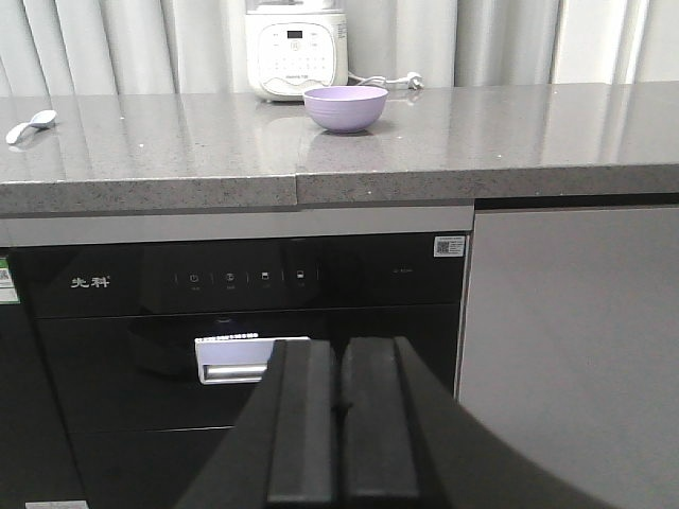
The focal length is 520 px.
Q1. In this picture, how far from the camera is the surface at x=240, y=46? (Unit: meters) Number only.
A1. 1.172

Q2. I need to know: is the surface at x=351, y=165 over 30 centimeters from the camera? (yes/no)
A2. yes

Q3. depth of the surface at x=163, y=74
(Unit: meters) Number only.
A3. 1.199

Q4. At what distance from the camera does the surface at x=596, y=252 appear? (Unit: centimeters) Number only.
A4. 69.1

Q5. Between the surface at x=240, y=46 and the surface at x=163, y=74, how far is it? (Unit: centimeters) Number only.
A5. 18.9

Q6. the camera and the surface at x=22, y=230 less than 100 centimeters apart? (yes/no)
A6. yes

